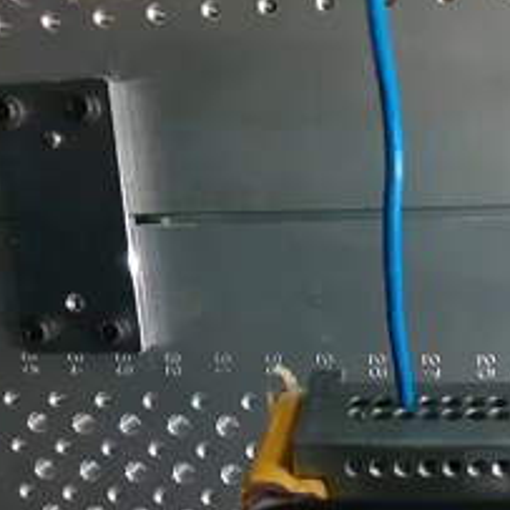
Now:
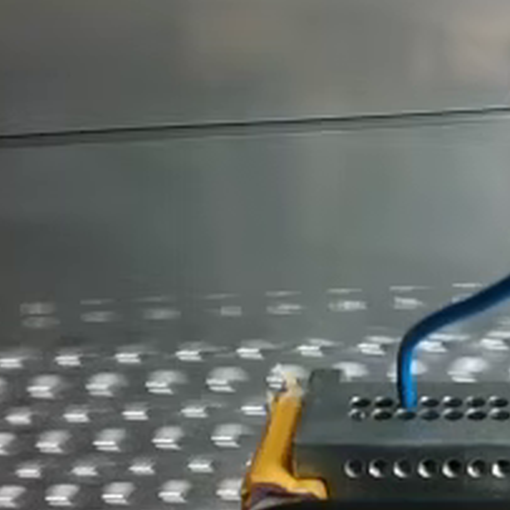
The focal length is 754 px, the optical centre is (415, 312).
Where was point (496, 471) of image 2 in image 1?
moved
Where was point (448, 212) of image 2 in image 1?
out of view
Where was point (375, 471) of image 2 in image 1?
moved
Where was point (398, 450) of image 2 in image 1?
moved
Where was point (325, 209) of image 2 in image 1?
out of view
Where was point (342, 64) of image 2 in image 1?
out of view
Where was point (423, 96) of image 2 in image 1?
out of view
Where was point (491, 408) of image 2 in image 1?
on the gripper
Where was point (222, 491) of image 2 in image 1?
out of view
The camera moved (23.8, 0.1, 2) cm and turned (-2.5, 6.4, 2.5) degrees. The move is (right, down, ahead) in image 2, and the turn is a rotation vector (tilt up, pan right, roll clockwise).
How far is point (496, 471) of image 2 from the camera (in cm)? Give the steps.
Same point in image 1: it moved, so can't triangulate
Estimated depth ≈ 11.2 cm
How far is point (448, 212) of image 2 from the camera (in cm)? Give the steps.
Same point in image 1: out of view, so can't triangulate
Estimated depth ≈ 23.1 cm
